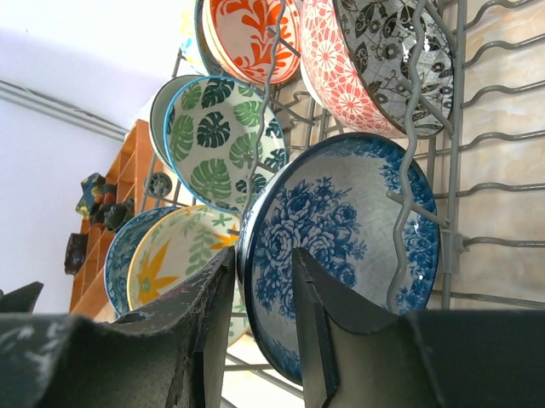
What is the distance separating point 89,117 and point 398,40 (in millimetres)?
890

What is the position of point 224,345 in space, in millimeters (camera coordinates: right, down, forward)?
(-16, 45, 108)

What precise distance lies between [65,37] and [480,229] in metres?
0.734

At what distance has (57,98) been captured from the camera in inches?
32.93

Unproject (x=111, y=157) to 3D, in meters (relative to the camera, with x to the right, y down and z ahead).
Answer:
(-0.452, -0.138, 0.931)

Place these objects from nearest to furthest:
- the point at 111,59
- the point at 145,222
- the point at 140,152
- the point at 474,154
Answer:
the point at 474,154
the point at 145,222
the point at 140,152
the point at 111,59

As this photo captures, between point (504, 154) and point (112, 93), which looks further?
point (112, 93)

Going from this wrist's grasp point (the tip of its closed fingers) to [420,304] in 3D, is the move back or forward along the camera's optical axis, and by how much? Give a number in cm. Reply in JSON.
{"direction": "forward", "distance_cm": 3.6}

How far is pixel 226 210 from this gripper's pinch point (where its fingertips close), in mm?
139

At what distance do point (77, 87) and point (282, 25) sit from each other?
0.631 metres

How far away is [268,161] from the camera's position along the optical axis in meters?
0.334

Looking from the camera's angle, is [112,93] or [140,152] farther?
[112,93]

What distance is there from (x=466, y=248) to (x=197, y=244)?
0.221 metres

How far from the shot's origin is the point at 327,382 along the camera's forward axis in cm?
6.8

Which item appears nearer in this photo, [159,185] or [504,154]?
[504,154]

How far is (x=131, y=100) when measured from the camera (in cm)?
80.5

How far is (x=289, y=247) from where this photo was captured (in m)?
0.157

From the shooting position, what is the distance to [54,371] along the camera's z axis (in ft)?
0.099

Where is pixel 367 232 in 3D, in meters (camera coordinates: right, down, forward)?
(0.051, 0.014, 0.179)

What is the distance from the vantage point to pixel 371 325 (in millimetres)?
67

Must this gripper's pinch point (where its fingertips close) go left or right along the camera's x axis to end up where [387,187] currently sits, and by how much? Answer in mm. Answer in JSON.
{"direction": "right", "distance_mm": 64}

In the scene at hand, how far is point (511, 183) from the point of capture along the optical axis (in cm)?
17.9

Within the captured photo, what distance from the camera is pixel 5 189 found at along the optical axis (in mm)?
773

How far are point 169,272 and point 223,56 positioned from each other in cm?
19.9

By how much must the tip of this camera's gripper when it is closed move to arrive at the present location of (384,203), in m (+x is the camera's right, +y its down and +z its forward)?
(0.063, -0.022, 0.028)

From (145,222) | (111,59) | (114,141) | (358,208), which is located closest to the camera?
(358,208)

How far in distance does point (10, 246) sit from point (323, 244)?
874 mm
